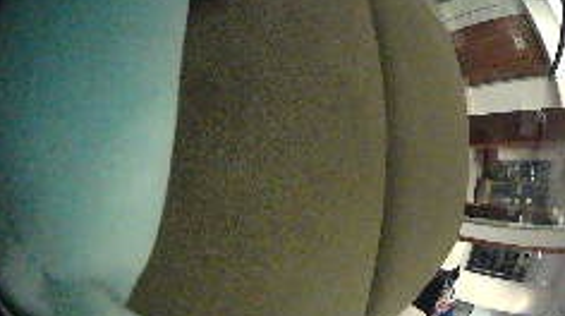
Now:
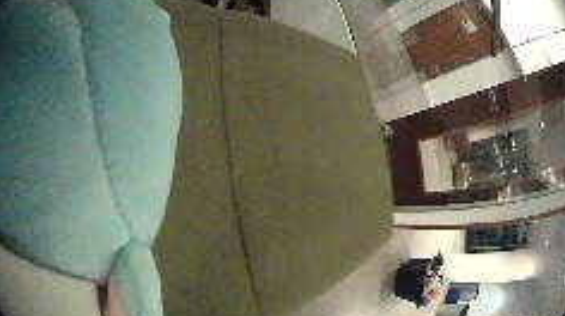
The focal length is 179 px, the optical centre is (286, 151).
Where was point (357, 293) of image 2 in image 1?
hidden
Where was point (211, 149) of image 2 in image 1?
[368, 87]
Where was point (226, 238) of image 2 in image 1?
[369, 251]
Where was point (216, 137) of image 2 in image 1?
[372, 70]
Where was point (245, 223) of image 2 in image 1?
[391, 224]
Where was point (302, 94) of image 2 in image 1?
[426, 57]
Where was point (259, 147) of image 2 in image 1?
[409, 106]
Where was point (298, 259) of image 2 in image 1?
[411, 270]
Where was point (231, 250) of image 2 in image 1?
[369, 269]
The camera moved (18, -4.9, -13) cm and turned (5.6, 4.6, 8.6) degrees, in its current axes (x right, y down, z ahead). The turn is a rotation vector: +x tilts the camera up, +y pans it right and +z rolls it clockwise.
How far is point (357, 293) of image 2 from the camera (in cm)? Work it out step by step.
In image 1: hidden, so can't triangulate
Estimated depth: about 100.5 cm
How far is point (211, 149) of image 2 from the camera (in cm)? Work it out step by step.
In image 1: (368, 87)
Lens distortion: too large to triangulate
Estimated depth: about 28.9 cm
